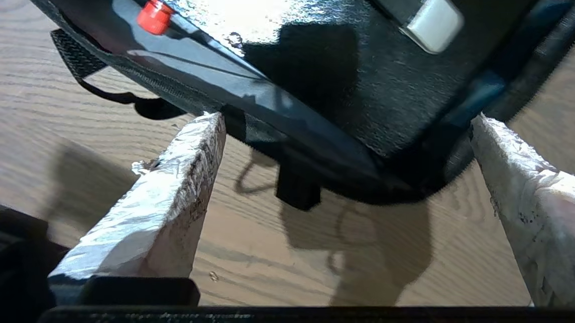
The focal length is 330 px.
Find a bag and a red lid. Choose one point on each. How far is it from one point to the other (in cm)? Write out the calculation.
Bag: at (355, 106), depth ~ 19.9 cm
Red lid: at (154, 15), depth ~ 16.8 cm
Gap in the image plane ~ 11.7 cm
Depth gap = 19.9 - 16.8 = 3.1 cm
Total distance = sqrt(gap in the image plane**2 + depth gap**2) = sqrt(11.7**2 + 3.1**2) = 12.1 cm
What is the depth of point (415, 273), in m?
0.445
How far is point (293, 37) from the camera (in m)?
0.181
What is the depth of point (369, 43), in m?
0.189
